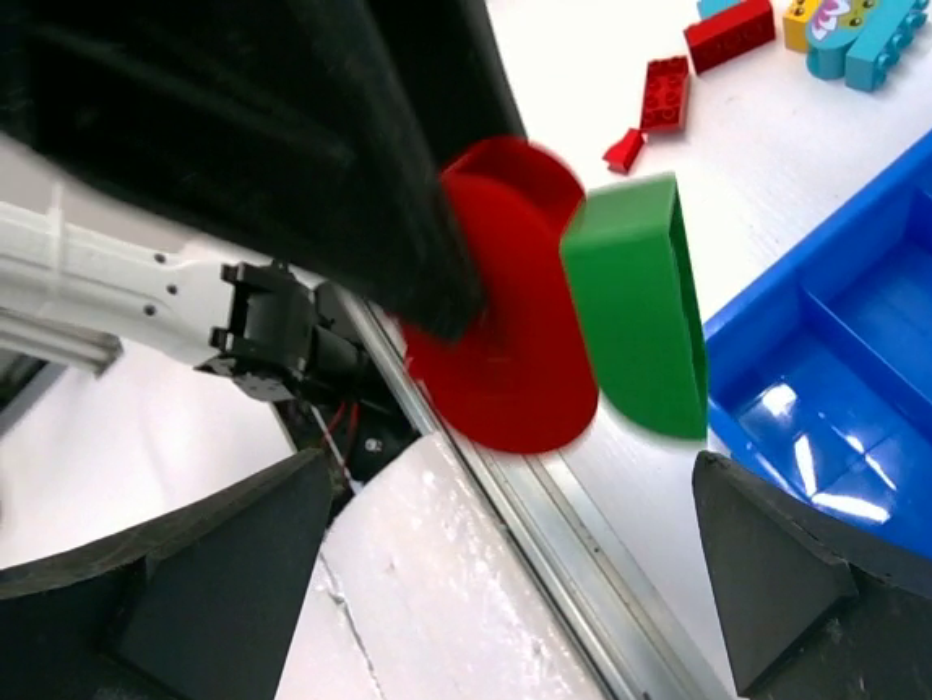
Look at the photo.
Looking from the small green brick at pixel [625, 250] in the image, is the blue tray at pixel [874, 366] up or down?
down
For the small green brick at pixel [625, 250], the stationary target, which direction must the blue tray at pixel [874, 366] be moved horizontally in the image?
left
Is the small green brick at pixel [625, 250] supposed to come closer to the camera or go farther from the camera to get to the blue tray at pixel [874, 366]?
farther
